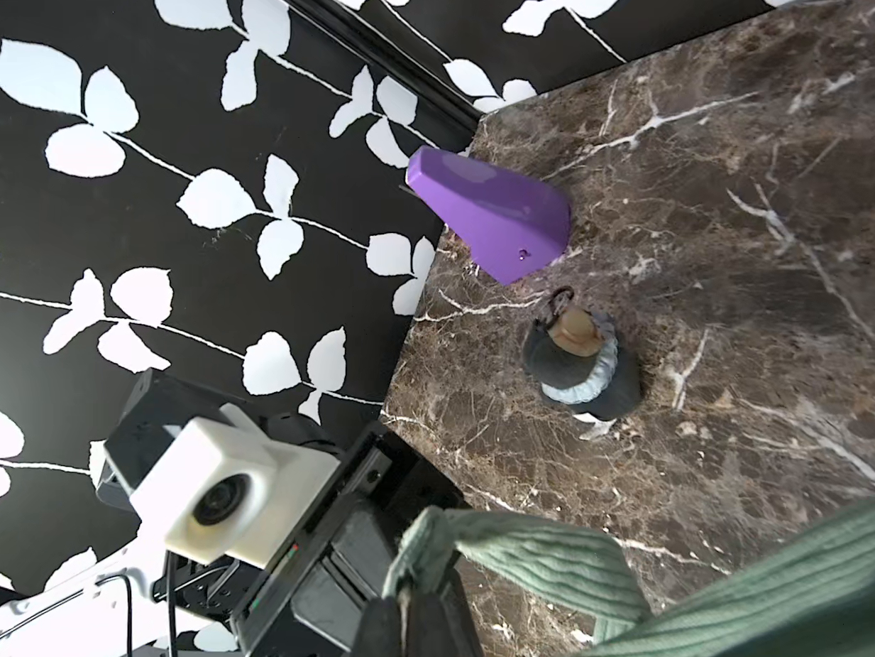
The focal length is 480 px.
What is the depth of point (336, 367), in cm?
82.7
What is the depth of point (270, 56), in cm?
70.2
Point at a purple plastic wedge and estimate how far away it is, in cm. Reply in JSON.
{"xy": [505, 212], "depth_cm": 54.2}
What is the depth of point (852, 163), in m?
0.358
